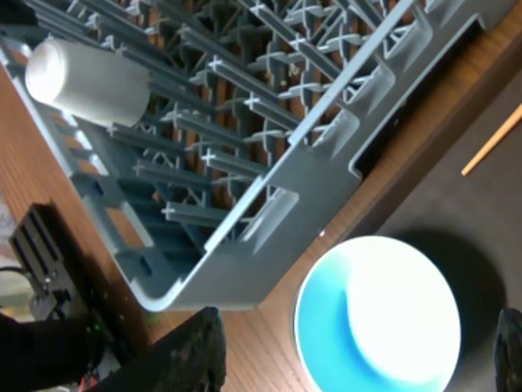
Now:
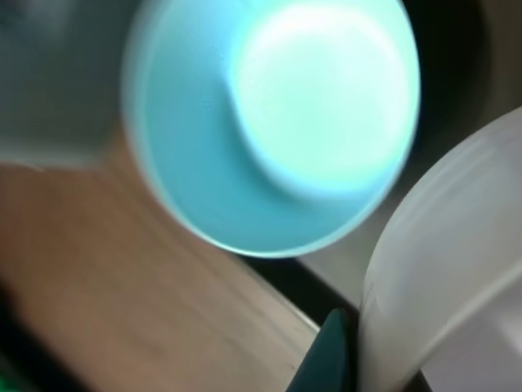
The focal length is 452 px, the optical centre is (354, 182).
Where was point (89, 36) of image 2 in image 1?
[276, 254]
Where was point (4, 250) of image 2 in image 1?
hidden
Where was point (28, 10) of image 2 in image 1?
[255, 247]
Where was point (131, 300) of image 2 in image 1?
out of view
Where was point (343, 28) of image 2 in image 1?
[423, 285]
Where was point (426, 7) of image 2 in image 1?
[473, 284]
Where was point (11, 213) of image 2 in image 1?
hidden
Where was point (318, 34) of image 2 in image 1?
[408, 282]
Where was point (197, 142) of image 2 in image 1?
[327, 331]
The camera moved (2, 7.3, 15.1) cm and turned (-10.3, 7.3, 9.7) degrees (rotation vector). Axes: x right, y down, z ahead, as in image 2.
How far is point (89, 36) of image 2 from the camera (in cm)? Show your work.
Match in image 1: (276, 254)
Lens distortion: small
Without the rotation = (276, 254) rotated by (10.3, -7.3, -9.7) degrees = (224, 190)
Parallax in y = 190 - 36 = 154 px
Pixels from centre = 190 - 182 = 8 px
Depth = (focal length * move down - pixels from centre * move ahead) / parallax = (452 * 7.3 - 8 * 15.1) / 154 = (3299.6 - 120.8) / 154 = 3178.8 / 154 = 20.6 cm
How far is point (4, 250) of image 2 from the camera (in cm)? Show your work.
Match in image 1: hidden, so can't triangulate
Depth ~ 27.9 cm
